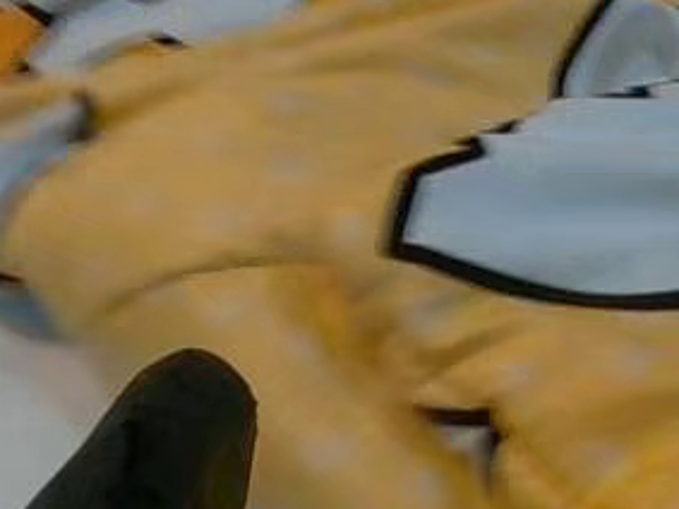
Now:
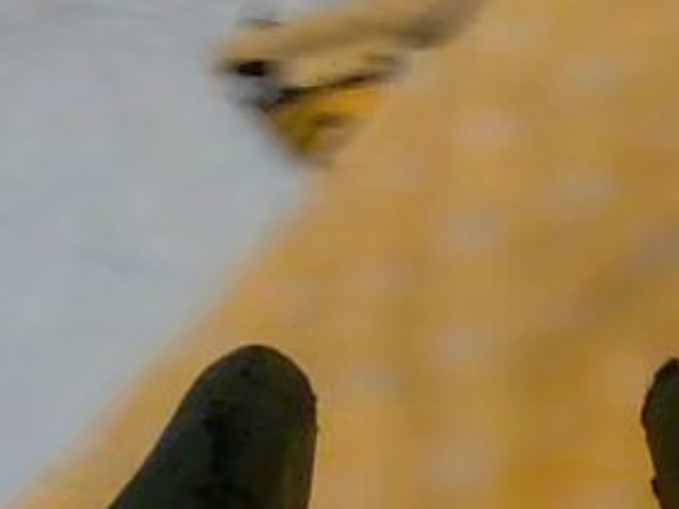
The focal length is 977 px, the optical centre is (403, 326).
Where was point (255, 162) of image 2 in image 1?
out of view
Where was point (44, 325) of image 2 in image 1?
out of view
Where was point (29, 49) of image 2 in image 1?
out of view
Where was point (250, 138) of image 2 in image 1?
out of view
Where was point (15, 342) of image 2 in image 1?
out of view
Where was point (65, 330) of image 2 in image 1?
out of view
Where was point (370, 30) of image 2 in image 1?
out of view
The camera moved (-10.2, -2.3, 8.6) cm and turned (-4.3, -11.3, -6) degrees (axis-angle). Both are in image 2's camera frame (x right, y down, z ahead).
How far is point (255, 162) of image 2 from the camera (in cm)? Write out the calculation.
In image 1: out of view, so can't triangulate
Depth: about 32.8 cm
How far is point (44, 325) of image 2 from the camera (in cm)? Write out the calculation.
In image 1: out of view, so can't triangulate
Depth: about 30.0 cm
